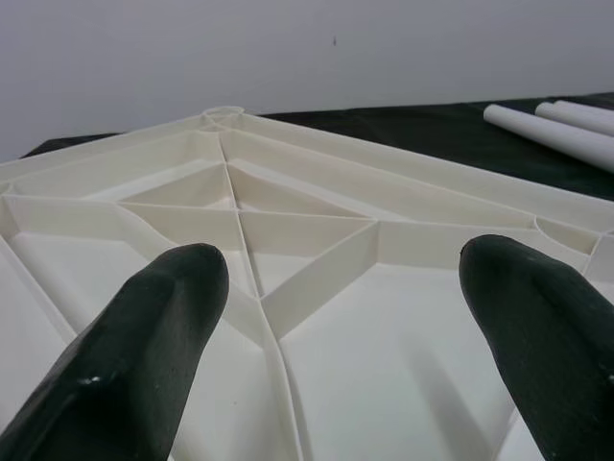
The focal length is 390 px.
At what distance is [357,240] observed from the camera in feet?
0.690

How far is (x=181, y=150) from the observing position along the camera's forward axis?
0.377 meters

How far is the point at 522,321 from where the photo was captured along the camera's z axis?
0.076 metres

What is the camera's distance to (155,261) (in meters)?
0.080

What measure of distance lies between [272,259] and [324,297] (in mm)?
51

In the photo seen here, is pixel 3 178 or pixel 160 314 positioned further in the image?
pixel 3 178

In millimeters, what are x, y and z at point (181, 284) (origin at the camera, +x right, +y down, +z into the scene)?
(-25, 10, 75)

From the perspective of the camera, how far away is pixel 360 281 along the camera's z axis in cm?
21.5

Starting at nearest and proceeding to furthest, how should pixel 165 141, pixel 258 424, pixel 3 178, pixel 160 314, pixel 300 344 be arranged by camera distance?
1. pixel 160 314
2. pixel 258 424
3. pixel 300 344
4. pixel 3 178
5. pixel 165 141

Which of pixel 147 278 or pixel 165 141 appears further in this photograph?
pixel 165 141

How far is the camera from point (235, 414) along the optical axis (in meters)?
0.142

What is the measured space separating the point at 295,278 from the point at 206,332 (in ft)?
0.300

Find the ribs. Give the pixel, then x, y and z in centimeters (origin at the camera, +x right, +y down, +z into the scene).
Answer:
(289, 289), at (-1.0, 2.7, 18.1)

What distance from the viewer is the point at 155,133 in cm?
35.6

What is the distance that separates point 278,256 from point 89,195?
19.1 centimetres

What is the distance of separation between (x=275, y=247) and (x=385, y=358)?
0.100 metres

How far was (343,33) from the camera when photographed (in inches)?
21.83

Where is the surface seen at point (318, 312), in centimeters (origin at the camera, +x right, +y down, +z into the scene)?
(0.3, 4.0, 19.4)
